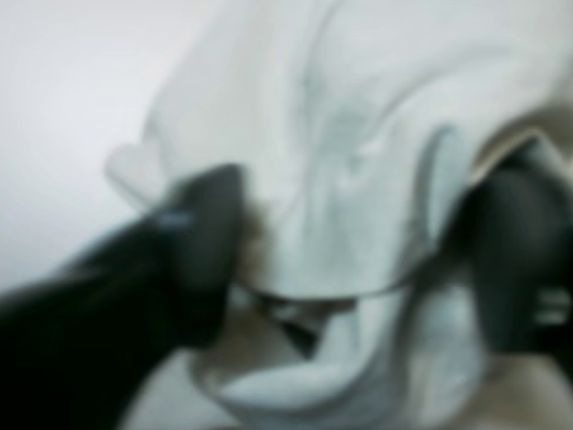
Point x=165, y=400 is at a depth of 19.5 centimeters.
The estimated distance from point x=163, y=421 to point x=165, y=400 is 1.0 centimeters.
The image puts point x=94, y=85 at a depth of 21.6 centimeters.
